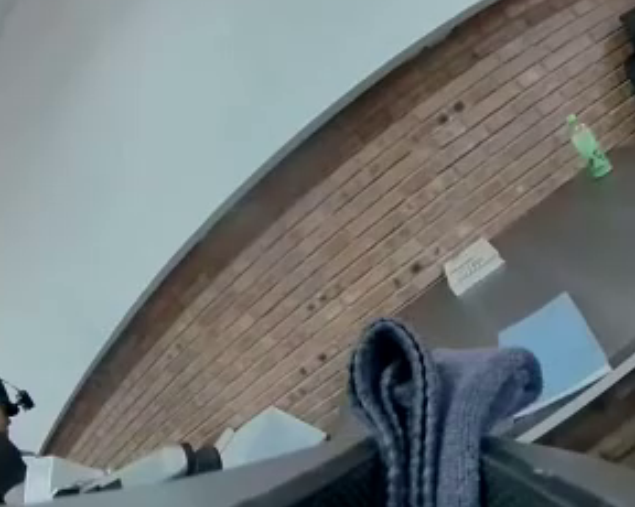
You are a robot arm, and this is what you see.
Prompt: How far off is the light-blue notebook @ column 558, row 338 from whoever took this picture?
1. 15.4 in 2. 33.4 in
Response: 1.

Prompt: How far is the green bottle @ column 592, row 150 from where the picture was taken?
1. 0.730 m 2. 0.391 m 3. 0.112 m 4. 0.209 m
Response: 1.

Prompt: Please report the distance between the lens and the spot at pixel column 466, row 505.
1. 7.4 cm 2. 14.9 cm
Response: 1.

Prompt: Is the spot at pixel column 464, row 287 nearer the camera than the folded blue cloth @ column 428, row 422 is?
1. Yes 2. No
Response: 2.

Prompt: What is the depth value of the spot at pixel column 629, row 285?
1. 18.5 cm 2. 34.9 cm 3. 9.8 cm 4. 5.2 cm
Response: 2.

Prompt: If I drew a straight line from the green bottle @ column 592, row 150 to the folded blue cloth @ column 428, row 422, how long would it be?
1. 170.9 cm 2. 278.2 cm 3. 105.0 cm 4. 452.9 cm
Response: 3.

